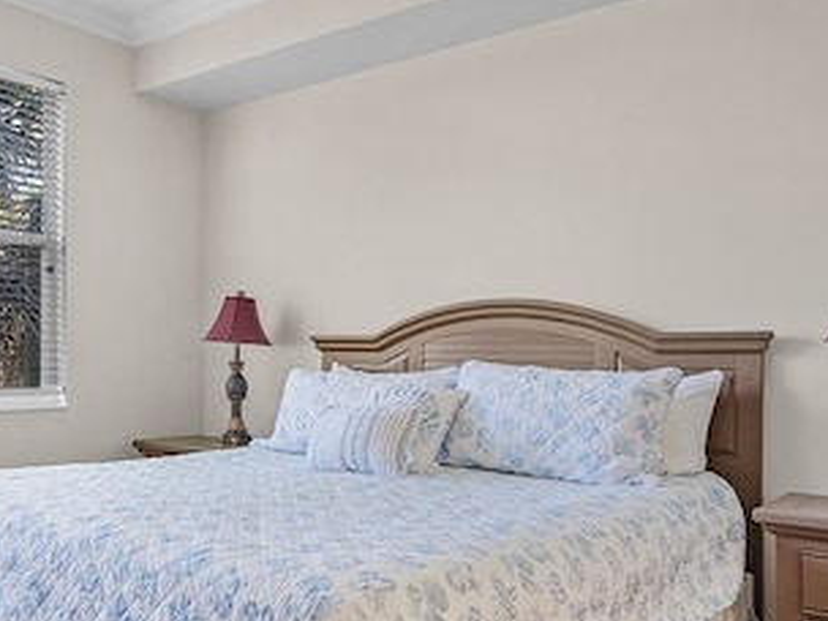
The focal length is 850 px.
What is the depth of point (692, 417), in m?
2.83
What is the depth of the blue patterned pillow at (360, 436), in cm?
285.2
